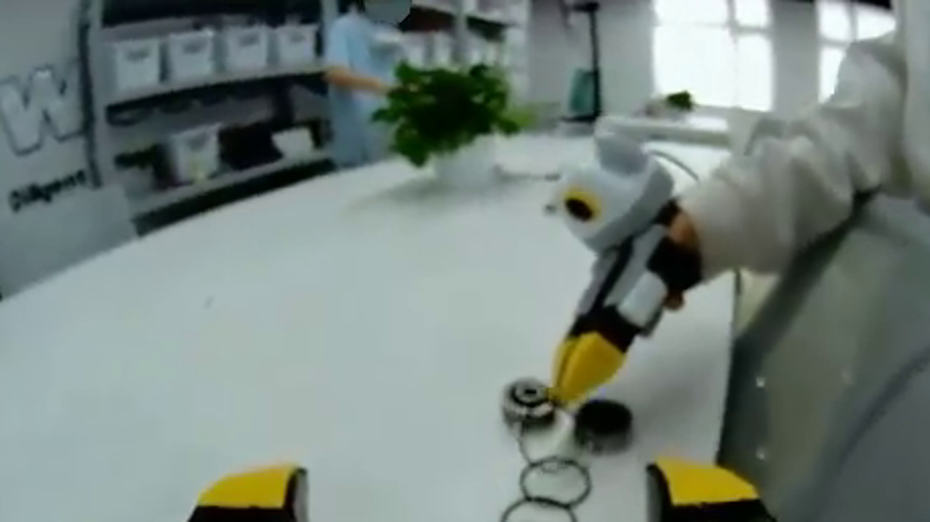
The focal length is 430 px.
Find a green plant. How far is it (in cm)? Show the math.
Pixel: (439, 113)
Opposite edges: (386, 124), (506, 82)
Size in pixels = sqrt((506 - 386)**2 + (124 - 82)**2) = 127 px
Real size ~ 28.4 cm
Distance from the camera = focal length * real size / size in pixels = 430 * 28.4 / 127 = 96.2 cm
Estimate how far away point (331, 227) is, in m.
0.79
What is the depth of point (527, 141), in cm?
180.8
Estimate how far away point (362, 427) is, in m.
0.30
